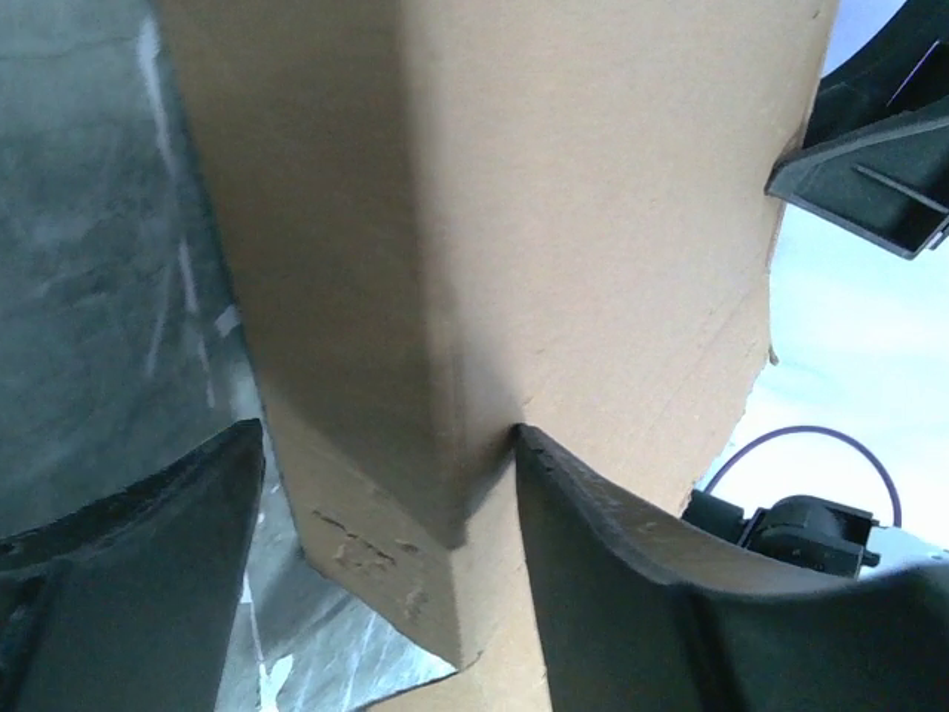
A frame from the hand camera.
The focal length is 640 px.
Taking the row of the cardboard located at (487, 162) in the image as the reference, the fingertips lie below it.
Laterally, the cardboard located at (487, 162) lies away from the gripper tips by 1.8 centimetres right.
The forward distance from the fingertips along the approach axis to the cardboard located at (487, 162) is 0.8 centimetres.
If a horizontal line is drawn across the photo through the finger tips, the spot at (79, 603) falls below it.
